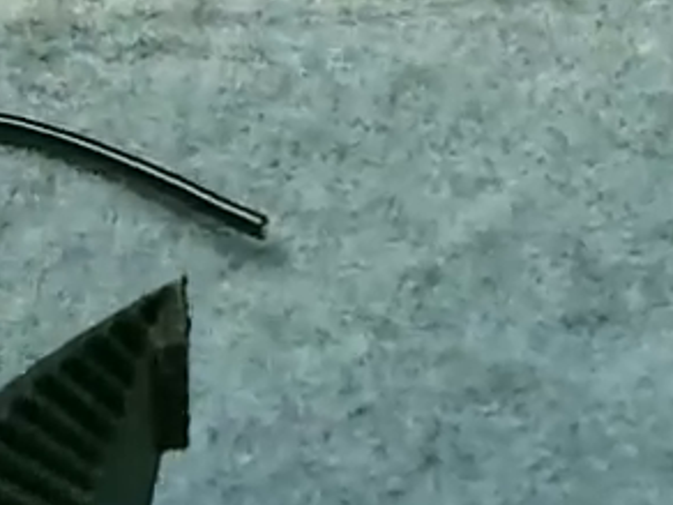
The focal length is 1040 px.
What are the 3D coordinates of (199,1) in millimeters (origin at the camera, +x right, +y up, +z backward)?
(-22, 41, -164)

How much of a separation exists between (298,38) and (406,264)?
0.130ft

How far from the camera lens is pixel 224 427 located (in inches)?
6.35

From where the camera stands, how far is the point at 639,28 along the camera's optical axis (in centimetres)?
16.1

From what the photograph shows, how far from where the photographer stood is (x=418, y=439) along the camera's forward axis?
16.0 centimetres

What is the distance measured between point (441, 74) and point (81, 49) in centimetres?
5.8

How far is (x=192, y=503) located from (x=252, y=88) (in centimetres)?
6.5

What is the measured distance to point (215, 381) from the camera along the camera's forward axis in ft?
0.53

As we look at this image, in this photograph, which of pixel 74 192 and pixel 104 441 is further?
pixel 74 192

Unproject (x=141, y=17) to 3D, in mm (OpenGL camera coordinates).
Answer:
(-32, 38, -165)

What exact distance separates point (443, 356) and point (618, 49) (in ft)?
0.17

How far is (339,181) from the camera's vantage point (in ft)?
0.53

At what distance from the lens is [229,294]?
162 mm

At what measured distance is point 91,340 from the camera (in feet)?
0.39

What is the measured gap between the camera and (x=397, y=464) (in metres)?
0.16

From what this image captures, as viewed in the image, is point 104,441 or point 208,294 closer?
point 104,441

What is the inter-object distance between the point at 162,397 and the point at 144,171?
49 millimetres

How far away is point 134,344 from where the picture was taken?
4.72 inches

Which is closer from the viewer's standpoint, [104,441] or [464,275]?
[104,441]

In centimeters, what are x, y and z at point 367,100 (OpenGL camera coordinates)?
(0.5, 2.4, -16.2)

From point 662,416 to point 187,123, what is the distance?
8.4cm
